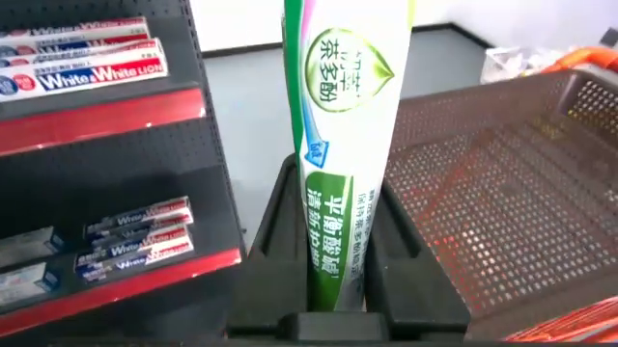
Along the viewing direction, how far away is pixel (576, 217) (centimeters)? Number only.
46
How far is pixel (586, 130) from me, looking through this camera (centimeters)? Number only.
59
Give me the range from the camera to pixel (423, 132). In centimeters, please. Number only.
55
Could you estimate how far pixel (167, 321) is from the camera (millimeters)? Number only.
969
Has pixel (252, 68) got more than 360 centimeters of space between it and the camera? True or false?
False
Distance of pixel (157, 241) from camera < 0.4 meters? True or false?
False
